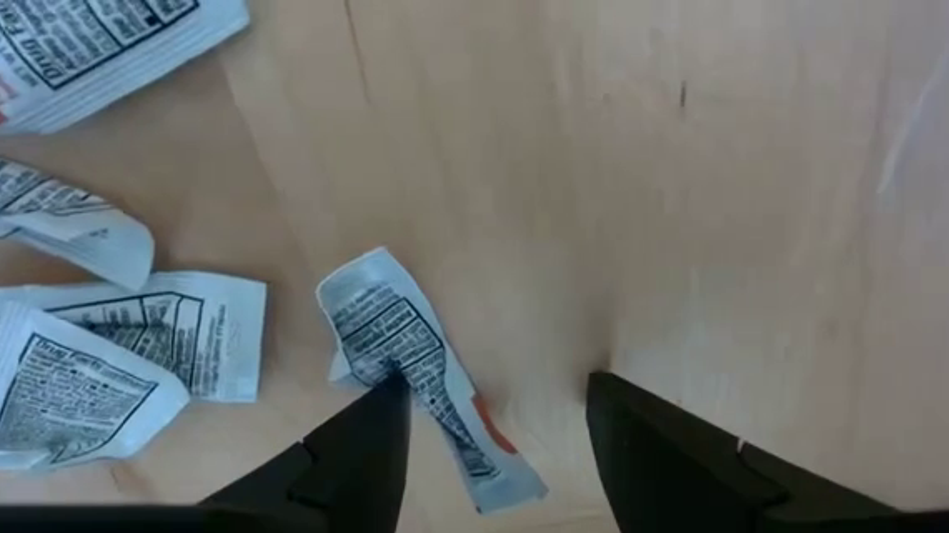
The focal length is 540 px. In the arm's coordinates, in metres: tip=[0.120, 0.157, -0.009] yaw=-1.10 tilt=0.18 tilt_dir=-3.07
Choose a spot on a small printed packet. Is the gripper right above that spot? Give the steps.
Small printed packet: at (410, 360)
Where the gripper would land: (498, 393)
Error right in the picture ≈ -0.017 m
Error up in the picture ≈ 0.009 m
Picture right, in the arm's axes = (cos(yaw), sin(yaw)) = (cos(-1.10), sin(-1.10)) = (0.454, -0.891)
Picture up, in the arm's axes = (-sin(yaw), cos(yaw)) = (0.891, 0.454)
Move = error right × picture right + error up × picture up = -0.017 × (0.454, -0.891) + 0.009 × (0.891, 0.454) = (0.000, 0.019) m
Target = tip + move = (0.120, 0.157) + (0.000, 0.019) = (0.120, 0.176) m
Length of the move = √(0.000² + 0.019²) = 0.019 m
Lined up (within 0.02 m)? 0.019 < 0.02, so yes
